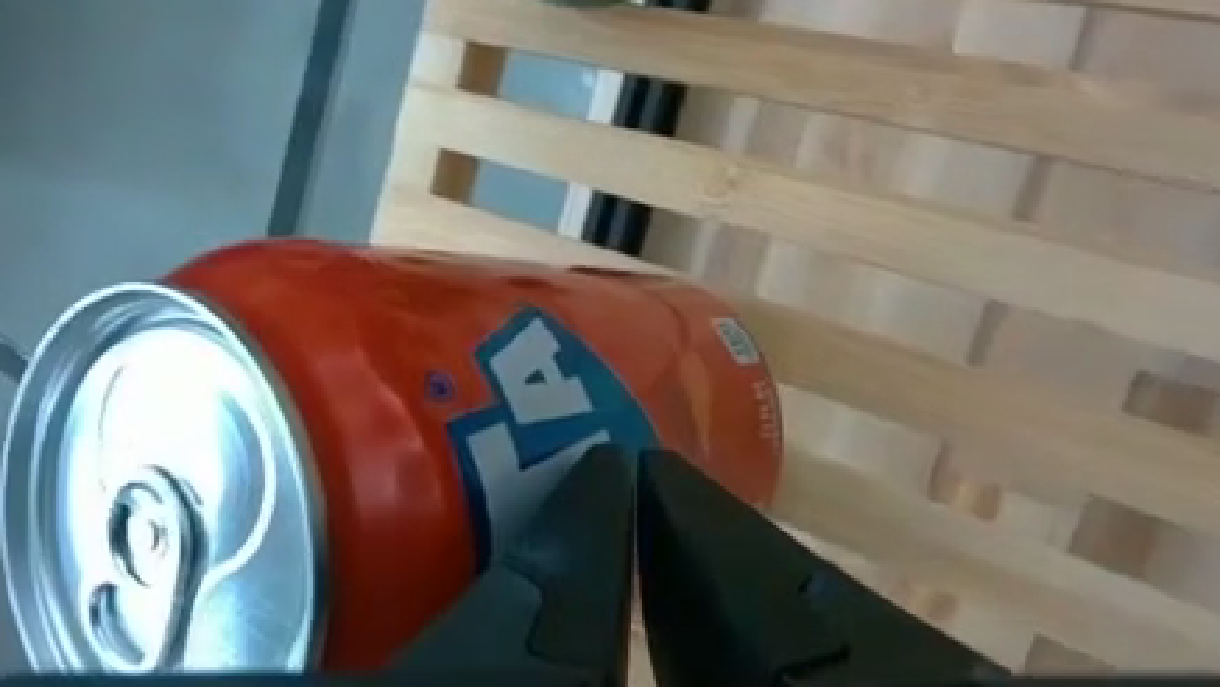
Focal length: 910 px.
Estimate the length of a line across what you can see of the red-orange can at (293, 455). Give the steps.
Actual size: about 12.3 cm
Opposite edges: (2, 459), (778, 449)
Size in pixels = sqrt((778 - 2)^2 + (459 - 449)^2) = 776 px
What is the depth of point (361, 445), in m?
0.10
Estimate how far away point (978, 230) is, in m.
0.16
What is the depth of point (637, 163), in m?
0.20
